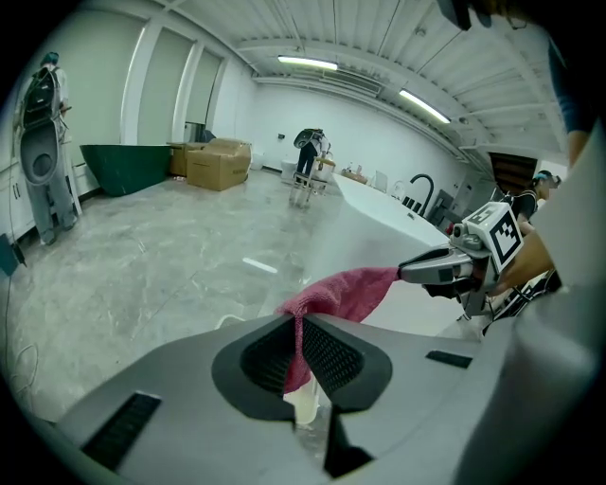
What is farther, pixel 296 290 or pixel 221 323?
pixel 296 290

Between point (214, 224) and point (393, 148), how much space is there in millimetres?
4794

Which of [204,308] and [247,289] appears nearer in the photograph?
[204,308]

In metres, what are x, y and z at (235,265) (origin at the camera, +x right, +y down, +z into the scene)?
(-0.403, 0.143, 0.820)

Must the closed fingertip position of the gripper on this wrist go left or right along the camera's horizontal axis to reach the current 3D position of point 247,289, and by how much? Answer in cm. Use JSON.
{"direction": "left", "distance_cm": 29.4}

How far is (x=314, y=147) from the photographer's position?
8.972 ft

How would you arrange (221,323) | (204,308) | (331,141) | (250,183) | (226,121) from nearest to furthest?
(221,323) < (204,308) < (250,183) < (226,121) < (331,141)

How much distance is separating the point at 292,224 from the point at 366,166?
362.9 centimetres

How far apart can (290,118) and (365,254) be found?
15.497ft

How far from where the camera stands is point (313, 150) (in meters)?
2.780

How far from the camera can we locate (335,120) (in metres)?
3.226

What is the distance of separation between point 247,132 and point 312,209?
3.843 metres

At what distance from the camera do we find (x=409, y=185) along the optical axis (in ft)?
12.094

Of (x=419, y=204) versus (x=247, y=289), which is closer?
(x=247, y=289)

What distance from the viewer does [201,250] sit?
0.825m

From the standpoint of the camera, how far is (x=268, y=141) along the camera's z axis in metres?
3.777

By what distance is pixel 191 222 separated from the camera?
1.029m

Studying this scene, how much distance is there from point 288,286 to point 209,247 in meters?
0.590

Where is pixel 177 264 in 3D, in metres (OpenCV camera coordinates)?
(-0.723, 0.131, 0.677)

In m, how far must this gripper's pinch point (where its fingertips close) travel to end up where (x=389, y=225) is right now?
0.297

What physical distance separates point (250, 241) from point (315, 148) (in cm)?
273.3

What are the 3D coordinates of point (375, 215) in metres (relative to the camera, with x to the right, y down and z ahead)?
(0.176, -0.064, 0.316)

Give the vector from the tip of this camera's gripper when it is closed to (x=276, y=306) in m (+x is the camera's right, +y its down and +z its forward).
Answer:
(-0.137, 0.272, 0.572)

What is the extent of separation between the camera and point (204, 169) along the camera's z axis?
1548mm

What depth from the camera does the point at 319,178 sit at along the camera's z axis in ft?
5.974

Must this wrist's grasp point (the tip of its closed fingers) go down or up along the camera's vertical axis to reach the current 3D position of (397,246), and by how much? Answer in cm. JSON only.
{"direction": "up", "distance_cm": 4.2}

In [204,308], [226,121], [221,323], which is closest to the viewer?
[221,323]
